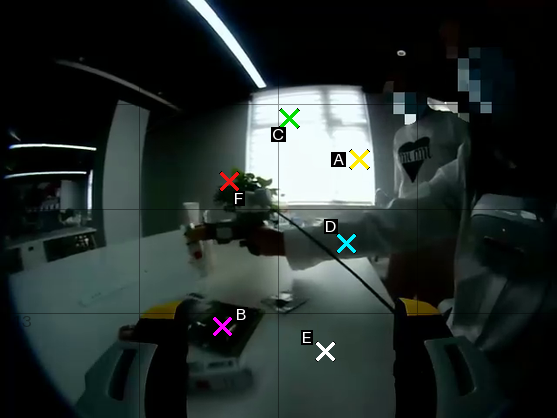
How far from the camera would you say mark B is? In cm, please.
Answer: 23.0
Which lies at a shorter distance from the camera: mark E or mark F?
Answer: mark E
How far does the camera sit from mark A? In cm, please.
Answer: 231.1
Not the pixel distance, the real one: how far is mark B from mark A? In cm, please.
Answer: 255.2
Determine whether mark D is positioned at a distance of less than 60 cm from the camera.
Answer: yes
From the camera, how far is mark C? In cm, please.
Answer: 245.2
